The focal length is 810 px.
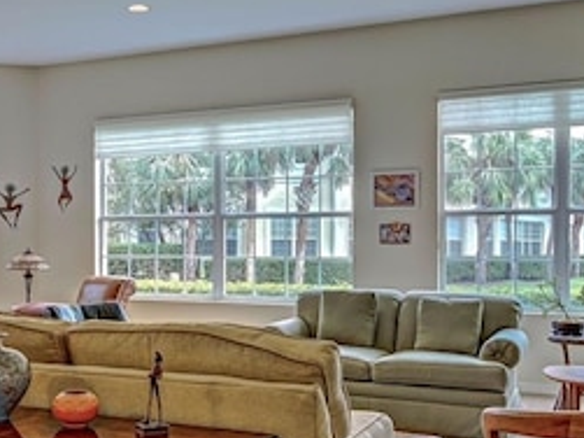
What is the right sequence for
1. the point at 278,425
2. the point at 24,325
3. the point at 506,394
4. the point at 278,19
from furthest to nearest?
the point at 278,19 > the point at 506,394 > the point at 24,325 > the point at 278,425

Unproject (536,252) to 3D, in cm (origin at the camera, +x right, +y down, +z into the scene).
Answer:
(183, 27, 654)

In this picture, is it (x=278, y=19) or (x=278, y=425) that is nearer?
(x=278, y=425)

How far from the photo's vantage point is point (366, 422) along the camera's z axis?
7.90 feet

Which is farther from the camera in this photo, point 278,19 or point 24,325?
point 278,19

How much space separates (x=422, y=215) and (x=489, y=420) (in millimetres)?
4660

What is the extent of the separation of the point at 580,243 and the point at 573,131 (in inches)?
32.9

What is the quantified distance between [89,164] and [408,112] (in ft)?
10.2

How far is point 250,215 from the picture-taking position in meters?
7.41

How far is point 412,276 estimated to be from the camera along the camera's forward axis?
6.79m

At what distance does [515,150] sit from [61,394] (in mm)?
5288

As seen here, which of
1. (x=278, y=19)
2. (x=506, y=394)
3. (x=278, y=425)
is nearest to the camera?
(x=278, y=425)

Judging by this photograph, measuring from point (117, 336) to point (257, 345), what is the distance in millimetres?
415

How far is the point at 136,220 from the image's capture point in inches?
306

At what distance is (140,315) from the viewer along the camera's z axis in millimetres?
7701

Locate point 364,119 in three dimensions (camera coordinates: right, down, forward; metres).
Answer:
(0.57, -0.81, 6.94)

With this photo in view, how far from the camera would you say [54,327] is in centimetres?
227

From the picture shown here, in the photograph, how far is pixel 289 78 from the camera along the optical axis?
7.19 meters

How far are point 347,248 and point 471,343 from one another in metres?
1.89

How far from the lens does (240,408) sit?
1.94 metres

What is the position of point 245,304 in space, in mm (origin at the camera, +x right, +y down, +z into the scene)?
(-441, 777, 7340)

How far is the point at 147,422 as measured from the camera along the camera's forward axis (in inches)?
72.1
